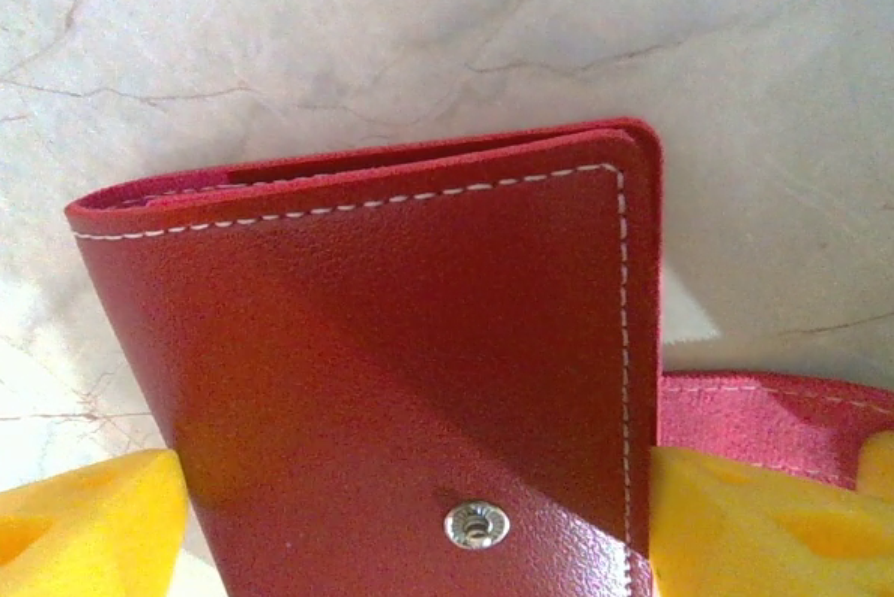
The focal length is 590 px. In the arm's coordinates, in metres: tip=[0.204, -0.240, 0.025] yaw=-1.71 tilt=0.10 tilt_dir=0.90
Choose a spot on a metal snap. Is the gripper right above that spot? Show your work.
Metal snap: at (478, 524)
Where the gripper would land: (409, 479)
Error right in the picture ≈ 0.011 m
Error up in the picture ≈ -0.002 m
Picture right, in the arm's axes = (cos(yaw), sin(yaw)) = (cos(-1.71), sin(-1.71)) = (-0.139, -0.990)
Picture up, in the arm's axes = (-sin(yaw), cos(yaw)) = (0.990, -0.139)
Move = error right × picture right + error up × picture up = 0.011 × (-0.139, -0.990) + (-0.002) × (0.990, -0.139) = (-0.004, -0.011) m
New position = tip + move = (0.204, -0.240) + (-0.004, -0.011) = (0.200, -0.251) m
Length of the move = √((-0.004)² + (-0.011)²) = 0.012 m
Lined up (within 0.02 m)? 0.012 < 0.02, so yes
